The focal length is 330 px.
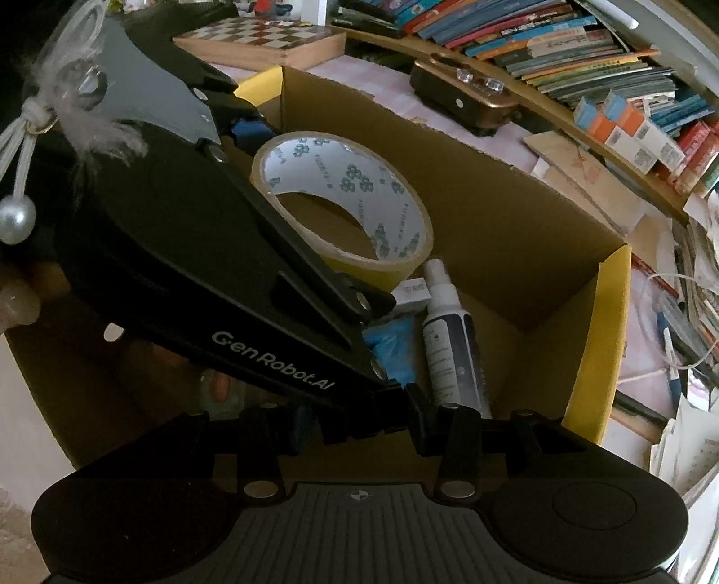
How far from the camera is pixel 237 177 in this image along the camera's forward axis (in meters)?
0.077

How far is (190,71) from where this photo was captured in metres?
0.092

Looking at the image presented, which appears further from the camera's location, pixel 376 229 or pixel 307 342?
pixel 376 229

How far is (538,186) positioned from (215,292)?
161mm

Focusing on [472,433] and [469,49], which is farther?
[469,49]

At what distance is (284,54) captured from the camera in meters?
0.346

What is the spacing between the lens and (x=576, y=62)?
0.326 metres

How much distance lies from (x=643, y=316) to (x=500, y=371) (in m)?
0.212

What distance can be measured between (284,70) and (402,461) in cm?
25.9

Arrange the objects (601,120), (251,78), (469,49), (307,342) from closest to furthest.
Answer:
(307,342) < (251,78) < (601,120) < (469,49)

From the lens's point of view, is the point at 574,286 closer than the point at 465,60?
Yes

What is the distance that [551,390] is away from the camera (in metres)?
0.140

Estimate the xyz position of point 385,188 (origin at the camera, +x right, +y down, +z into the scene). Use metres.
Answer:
(0.012, -0.065, 0.169)

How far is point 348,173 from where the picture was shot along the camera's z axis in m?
0.172

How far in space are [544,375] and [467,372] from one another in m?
0.045

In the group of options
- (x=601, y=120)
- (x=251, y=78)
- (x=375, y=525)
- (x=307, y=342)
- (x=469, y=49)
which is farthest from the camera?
(x=469, y=49)

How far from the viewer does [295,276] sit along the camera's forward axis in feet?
0.245

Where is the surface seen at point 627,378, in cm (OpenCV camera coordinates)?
(24.2, 6.1, 23.1)

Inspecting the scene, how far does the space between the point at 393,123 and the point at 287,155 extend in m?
0.064

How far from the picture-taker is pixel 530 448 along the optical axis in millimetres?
67

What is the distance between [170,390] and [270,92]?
20.3cm

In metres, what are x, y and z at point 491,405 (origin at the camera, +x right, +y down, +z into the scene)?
(0.088, 0.064, 0.210)

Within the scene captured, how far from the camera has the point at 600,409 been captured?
96 millimetres
